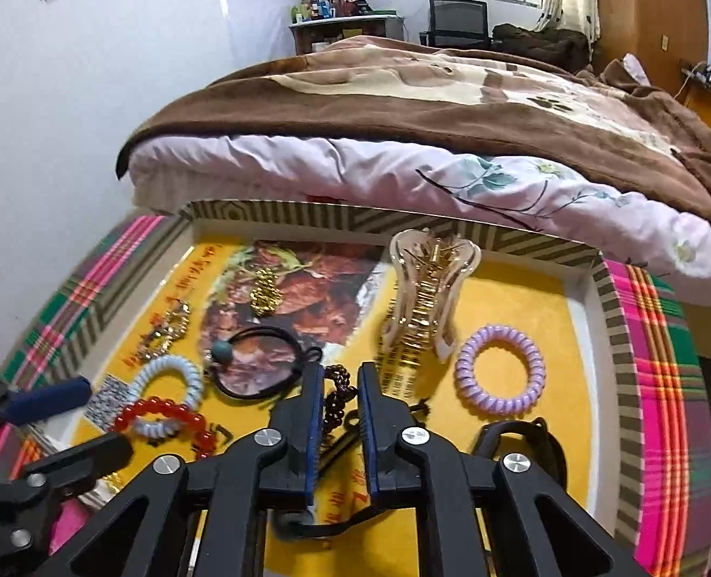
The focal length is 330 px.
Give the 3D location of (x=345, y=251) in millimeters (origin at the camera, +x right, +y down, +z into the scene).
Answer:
(-7, -27, 237)

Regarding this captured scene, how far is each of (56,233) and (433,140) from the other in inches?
51.72

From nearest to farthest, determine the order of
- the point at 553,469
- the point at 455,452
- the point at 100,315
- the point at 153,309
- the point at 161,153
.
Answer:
the point at 455,452 → the point at 553,469 → the point at 100,315 → the point at 153,309 → the point at 161,153

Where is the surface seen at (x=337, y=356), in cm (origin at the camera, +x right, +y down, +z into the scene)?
(-1.0, 3.7, 17.7)

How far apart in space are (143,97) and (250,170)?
1.119 m

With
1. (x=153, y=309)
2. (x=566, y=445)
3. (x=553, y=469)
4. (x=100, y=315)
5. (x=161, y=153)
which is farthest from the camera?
(x=161, y=153)

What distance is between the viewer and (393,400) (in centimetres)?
9.7

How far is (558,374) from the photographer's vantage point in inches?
6.19

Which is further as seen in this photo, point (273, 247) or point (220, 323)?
point (273, 247)

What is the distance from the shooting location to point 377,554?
10.7 centimetres

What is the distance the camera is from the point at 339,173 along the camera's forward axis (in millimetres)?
485

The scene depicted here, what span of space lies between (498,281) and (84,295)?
356mm

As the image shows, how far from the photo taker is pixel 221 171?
0.543 m

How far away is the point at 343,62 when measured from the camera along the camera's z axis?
2.714 ft

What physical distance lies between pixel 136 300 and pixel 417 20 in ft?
8.753

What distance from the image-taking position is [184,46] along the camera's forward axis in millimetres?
1133

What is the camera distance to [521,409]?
142 mm

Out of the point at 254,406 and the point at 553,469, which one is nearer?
the point at 553,469

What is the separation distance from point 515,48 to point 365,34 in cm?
105.8

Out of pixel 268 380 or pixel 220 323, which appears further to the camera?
pixel 220 323

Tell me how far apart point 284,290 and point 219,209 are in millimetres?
102

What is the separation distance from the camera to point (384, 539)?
11.2cm

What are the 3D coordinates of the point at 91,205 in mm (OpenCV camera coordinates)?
(-1058, -341, 986)
